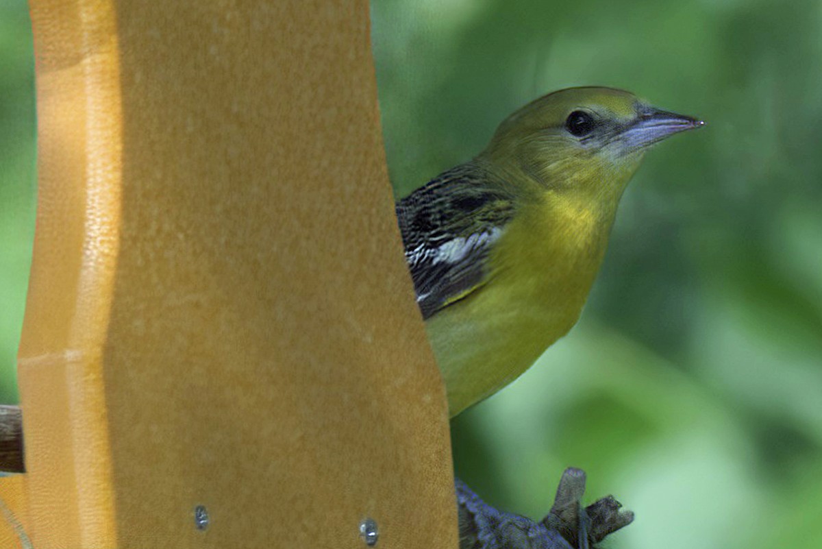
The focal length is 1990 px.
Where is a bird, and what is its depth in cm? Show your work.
Pixel: (523, 232)
Edges: (437, 362), (615, 89)
Span in pixels = sqrt((615 - 437)^2 + (362 - 89)^2) = 326 px
True span ≈ 5.8 cm
Distance from the camera = focal length * true span / span in pixels = 1990 * 5.8 / 326 = 35.4 cm
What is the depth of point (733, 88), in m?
0.426
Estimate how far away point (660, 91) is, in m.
0.429
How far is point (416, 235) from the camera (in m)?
0.357
